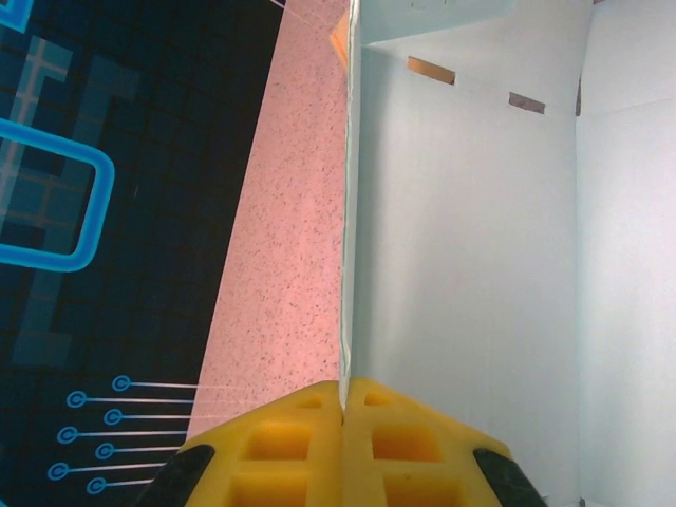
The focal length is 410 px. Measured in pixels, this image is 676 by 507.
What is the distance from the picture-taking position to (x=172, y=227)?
476 millimetres

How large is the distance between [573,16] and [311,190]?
0.824 ft

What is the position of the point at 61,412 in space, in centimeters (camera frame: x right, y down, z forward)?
(-28.5, 16.5, 42.0)

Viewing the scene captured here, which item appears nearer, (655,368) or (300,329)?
(655,368)

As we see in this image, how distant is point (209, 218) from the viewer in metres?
0.499

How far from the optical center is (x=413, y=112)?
13.0cm

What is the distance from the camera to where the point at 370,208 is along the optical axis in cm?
11.9

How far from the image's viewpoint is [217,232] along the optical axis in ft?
1.656

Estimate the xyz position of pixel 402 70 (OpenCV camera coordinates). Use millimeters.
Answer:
(20, -57, 128)

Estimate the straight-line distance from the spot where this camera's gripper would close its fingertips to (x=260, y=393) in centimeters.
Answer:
30.4

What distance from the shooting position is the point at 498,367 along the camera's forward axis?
0.133 meters

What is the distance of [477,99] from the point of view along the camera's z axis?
0.464ft

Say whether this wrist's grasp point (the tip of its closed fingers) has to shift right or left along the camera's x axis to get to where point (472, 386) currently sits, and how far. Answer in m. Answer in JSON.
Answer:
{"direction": "right", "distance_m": 0.040}

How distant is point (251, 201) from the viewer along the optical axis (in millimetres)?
487

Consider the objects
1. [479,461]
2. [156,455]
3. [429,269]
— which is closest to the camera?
[479,461]

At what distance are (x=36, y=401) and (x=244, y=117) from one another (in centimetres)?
38.6

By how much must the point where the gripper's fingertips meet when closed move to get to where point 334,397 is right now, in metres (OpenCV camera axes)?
(-0.002, -0.006, -0.012)

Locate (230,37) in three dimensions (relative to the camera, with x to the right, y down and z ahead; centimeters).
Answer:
(-13.3, -26.7, 50.5)

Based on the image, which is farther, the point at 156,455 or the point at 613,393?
the point at 156,455

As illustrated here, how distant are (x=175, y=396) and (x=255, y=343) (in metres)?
0.161

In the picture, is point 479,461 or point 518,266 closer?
point 479,461

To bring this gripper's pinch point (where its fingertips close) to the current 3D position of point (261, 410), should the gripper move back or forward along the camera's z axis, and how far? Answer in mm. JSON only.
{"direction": "back", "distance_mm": 17}

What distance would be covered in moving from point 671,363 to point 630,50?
119 millimetres

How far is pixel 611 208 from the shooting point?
0.157 m

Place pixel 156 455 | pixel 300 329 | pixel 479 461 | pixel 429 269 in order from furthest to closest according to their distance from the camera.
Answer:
pixel 156 455
pixel 300 329
pixel 429 269
pixel 479 461

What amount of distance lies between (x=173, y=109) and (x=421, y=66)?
1.364 feet

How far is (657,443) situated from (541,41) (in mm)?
148
